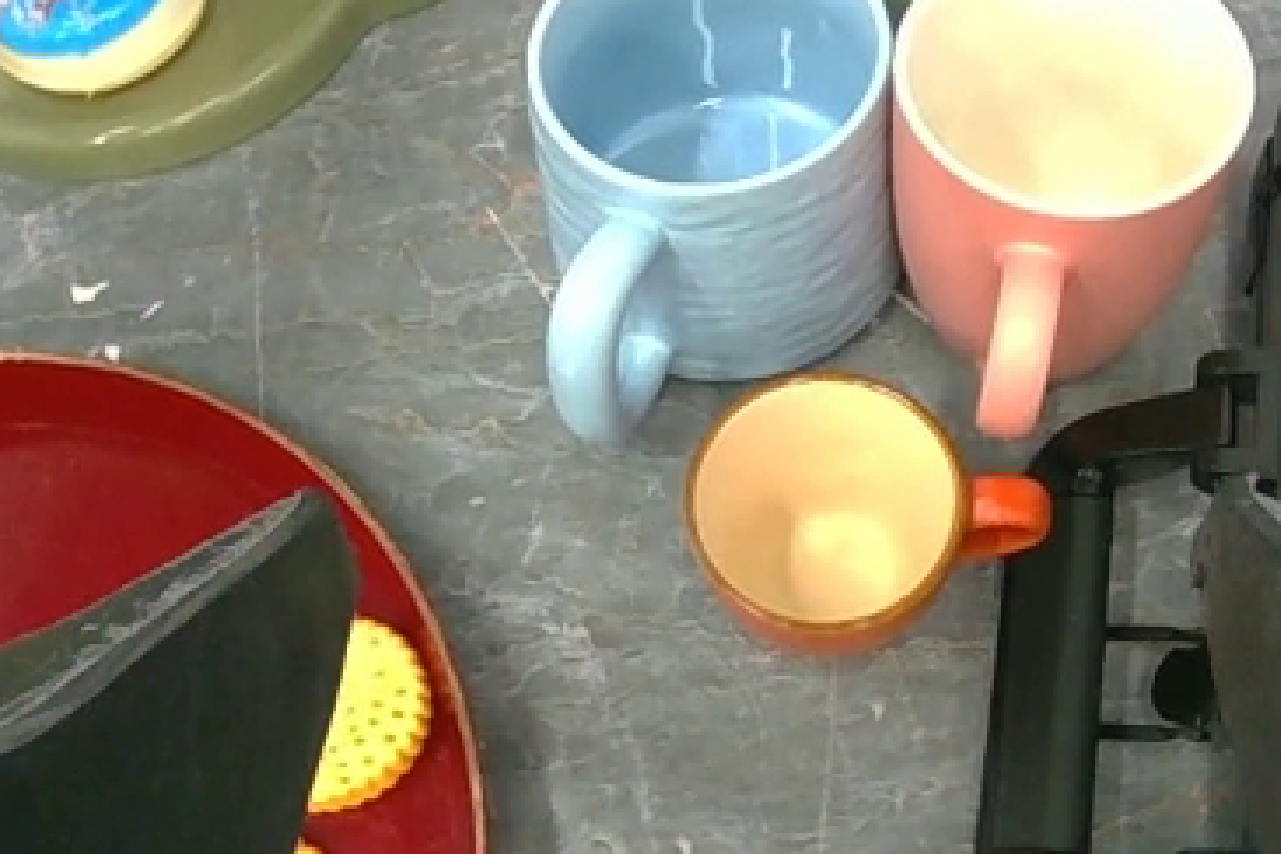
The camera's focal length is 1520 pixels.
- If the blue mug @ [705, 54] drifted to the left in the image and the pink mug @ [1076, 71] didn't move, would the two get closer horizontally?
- no
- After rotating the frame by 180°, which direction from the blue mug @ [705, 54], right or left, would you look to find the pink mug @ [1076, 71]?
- left
